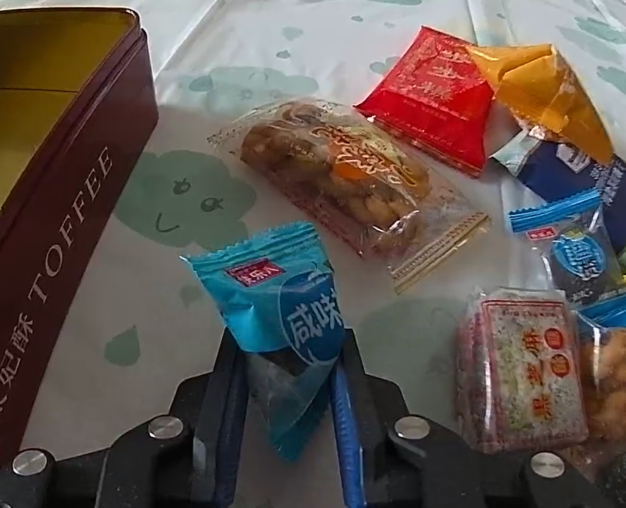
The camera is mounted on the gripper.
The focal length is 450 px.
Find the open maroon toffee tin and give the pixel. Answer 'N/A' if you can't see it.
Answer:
(51, 257)
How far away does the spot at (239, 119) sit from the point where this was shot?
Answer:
Approximately 0.190 meters.
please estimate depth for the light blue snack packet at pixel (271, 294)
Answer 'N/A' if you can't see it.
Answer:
Approximately 0.101 meters.
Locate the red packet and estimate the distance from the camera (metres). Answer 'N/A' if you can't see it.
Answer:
(429, 96), 0.196 meters
